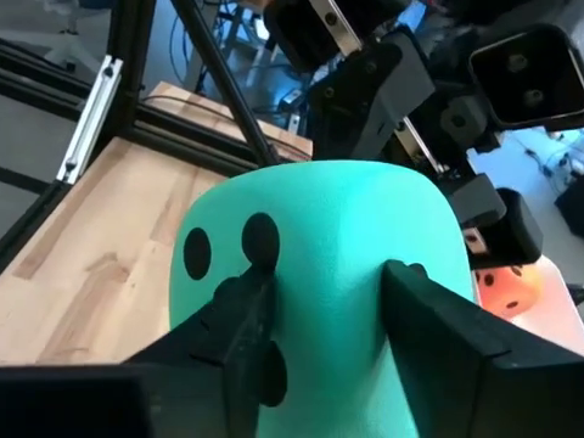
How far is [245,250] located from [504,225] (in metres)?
0.156

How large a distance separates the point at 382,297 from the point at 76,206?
408 mm

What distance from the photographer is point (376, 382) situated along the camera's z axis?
0.096 meters

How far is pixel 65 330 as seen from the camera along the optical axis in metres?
0.330

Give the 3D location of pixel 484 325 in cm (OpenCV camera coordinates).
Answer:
(3.5, 1.9, 7.1)

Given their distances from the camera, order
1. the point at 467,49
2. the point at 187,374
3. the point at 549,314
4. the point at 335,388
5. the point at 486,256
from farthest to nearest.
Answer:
the point at 549,314 → the point at 486,256 → the point at 467,49 → the point at 335,388 → the point at 187,374

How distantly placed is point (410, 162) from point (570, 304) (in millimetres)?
456

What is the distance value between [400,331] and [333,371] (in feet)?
0.063

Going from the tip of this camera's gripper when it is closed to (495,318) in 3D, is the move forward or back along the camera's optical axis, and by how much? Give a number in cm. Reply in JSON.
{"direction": "back", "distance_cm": 3.5}

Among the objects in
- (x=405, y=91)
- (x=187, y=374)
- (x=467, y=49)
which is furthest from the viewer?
(x=467, y=49)

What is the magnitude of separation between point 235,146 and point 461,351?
0.532 metres

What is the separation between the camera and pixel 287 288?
9.6 centimetres

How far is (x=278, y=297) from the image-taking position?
97 millimetres

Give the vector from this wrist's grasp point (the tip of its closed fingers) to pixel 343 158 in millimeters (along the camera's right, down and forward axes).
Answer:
(8, -41, 43)

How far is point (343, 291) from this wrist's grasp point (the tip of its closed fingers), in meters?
0.016

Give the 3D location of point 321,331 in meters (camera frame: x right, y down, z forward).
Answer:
(0.007, 0.026, 0.092)

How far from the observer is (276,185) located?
0.342ft

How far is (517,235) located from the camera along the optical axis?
203 mm

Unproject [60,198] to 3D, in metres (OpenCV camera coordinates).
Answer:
(-0.245, -0.021, 0.420)

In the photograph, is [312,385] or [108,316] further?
[108,316]

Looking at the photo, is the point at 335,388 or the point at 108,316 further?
the point at 108,316

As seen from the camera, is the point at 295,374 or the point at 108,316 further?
the point at 108,316

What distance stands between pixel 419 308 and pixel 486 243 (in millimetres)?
157

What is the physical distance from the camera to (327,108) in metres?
0.186

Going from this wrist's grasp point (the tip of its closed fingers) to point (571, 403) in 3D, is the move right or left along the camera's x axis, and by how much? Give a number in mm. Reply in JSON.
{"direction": "right", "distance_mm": 21}

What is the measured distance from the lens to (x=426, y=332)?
0.270 feet

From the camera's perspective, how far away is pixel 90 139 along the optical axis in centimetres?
44.7
